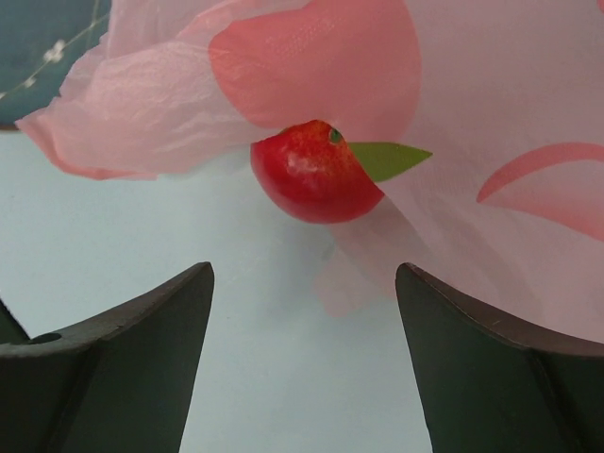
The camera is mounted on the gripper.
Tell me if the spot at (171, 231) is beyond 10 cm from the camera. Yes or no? Yes
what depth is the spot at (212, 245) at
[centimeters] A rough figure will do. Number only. 25
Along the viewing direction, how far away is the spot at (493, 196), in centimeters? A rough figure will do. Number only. 22
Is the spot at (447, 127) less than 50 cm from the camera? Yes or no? Yes
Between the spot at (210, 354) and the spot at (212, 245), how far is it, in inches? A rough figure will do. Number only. 3
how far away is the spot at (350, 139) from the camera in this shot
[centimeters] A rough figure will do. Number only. 14
